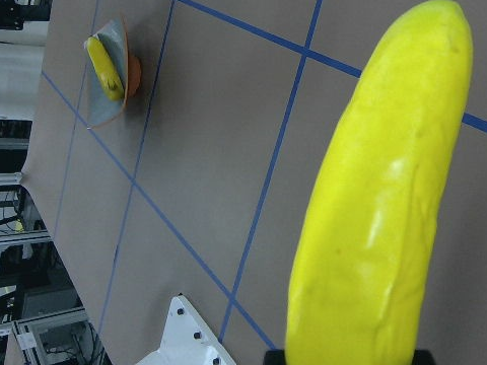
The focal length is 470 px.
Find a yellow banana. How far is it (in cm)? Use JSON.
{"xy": [357, 286], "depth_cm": 12.4}
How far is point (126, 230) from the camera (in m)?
1.018
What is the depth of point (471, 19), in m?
0.460
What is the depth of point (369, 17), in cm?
55.1
